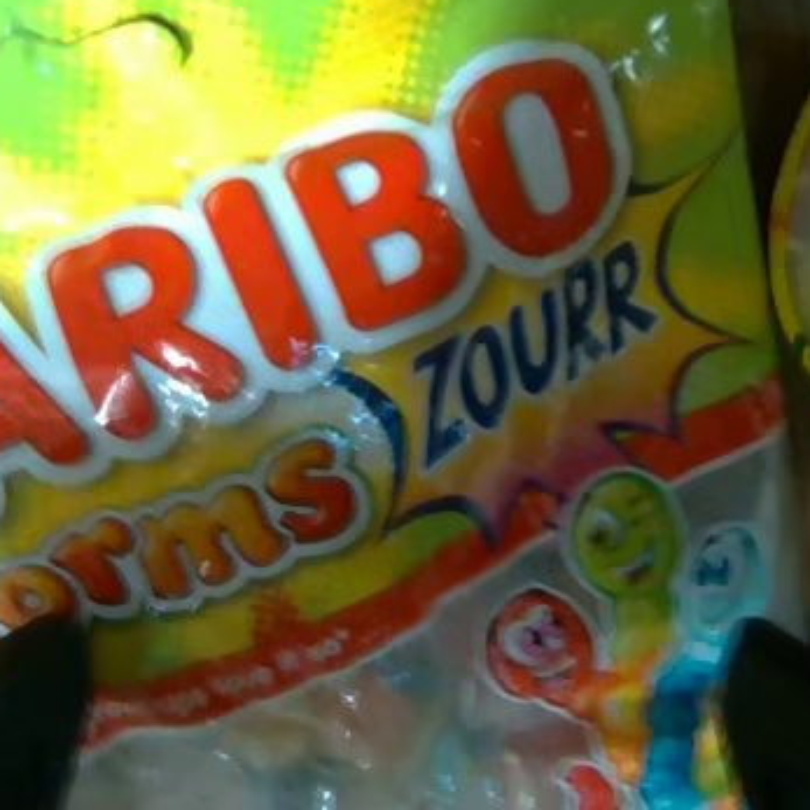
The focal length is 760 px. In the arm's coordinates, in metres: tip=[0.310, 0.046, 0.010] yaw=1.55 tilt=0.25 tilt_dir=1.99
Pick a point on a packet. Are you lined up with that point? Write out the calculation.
Packet: pixel (208, 283)
Going straight down, the gripper lands at: (384, 639)
Gap right in the image: about -0.018 m
Gap up in the image: about 0.047 m
Image right, in the arm's axes = (cos(yaw), sin(yaw)) = (cos(1.55), sin(1.55)) = (0.021, 1.000)
Image up, in the arm's axes = (-sin(yaw), cos(yaw)) = (-1.000, 0.021)
Move = gap right * image right + gap up * image up = -0.018 * (0.021, 1.000) + 0.047 * (-1.000, 0.021) = (-0.047, -0.017) m
Goal = tip + move = (0.310, 0.046) + (-0.047, -0.017) = (0.263, 0.029) m
Length of the move = sqrt((-0.047)^2 + (-0.017)^2) = 0.050 m
Lined up (within 0.02 m)? 0.050 >= 0.02, so no
